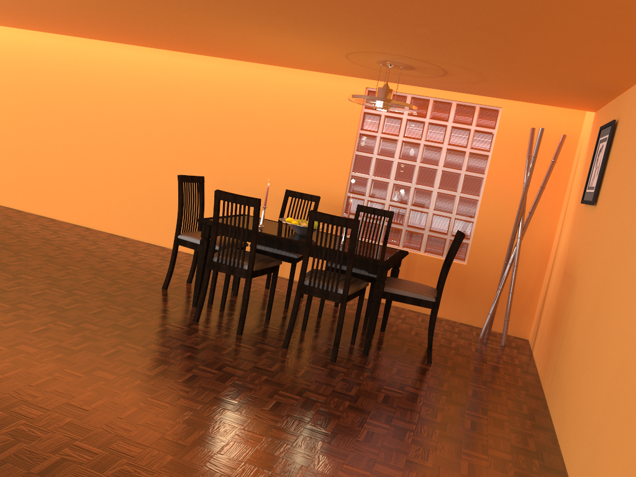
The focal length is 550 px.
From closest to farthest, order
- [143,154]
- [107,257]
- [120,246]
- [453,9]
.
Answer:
[453,9] → [107,257] → [120,246] → [143,154]

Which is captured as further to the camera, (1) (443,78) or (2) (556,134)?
(2) (556,134)

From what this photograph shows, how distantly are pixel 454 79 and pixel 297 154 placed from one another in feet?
5.47

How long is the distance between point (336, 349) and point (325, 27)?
5.54ft

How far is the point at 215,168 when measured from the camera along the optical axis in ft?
16.3

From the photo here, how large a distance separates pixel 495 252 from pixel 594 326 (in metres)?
1.95

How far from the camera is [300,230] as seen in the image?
353cm

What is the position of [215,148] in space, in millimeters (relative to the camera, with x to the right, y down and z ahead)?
(-915, -804, 4934)

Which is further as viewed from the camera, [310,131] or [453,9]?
[310,131]

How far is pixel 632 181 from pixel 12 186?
5.54 meters

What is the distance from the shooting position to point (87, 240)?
4842mm

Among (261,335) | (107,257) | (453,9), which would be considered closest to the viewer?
(453,9)

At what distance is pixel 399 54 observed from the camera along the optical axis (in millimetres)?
3020

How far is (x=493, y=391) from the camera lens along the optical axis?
3058 mm

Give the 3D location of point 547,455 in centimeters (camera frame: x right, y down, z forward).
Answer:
(101, 95, 241)

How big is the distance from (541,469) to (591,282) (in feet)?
3.01

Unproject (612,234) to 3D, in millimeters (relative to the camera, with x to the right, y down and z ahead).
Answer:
(1315, -18, 2464)

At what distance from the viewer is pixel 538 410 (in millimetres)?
2912

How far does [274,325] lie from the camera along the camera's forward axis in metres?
3.49

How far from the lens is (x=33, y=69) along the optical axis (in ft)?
17.8

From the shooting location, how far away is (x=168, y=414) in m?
2.15

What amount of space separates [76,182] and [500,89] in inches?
159

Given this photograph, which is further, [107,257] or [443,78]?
[107,257]
